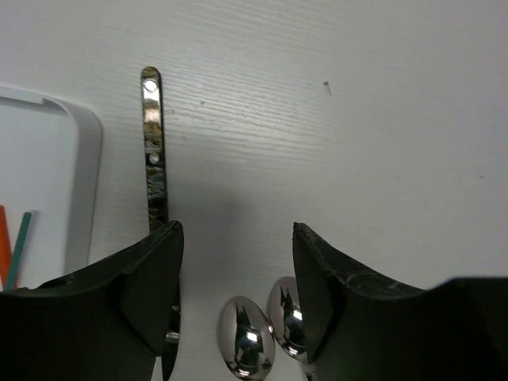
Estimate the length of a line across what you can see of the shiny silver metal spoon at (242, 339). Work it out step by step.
Real size ≈ 4.2 cm
Opposite edges: (218, 345), (271, 333)
Size in the image = √((271 - 218)² + (345 - 333)²) = 54 px
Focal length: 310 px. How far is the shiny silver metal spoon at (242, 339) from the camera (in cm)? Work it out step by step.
Distance = focal length × real size / size in the image = 310 × 4.2 / 54 = 24.1 cm
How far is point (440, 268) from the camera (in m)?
0.26
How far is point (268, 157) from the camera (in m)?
0.22
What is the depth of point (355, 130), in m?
0.23
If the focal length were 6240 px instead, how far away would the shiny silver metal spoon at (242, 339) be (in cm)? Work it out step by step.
Distance = focal length × real size / size in the image = 6240 × 4.2 / 54 = 485.3 cm
